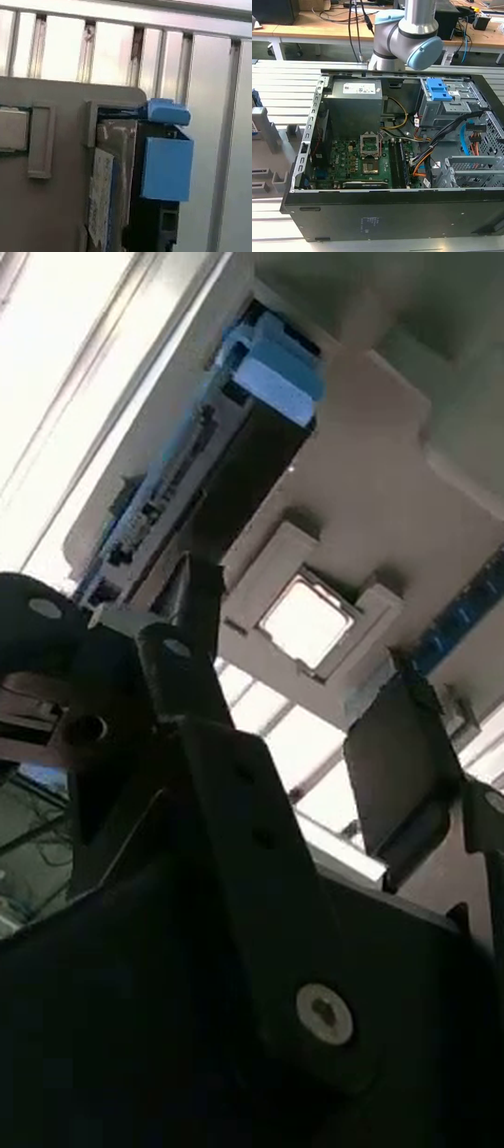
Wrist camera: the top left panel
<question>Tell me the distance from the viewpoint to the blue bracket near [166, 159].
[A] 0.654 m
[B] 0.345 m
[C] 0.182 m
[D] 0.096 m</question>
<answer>C</answer>
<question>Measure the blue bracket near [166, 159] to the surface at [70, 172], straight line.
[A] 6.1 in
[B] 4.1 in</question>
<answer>A</answer>
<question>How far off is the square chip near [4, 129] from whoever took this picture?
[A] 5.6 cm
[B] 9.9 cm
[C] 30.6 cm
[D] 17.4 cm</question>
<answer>C</answer>
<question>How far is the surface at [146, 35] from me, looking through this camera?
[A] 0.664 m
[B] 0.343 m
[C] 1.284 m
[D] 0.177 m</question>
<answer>B</answer>
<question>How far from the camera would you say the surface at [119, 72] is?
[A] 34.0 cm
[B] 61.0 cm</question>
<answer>A</answer>
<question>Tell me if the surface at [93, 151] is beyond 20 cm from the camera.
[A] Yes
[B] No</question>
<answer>A</answer>
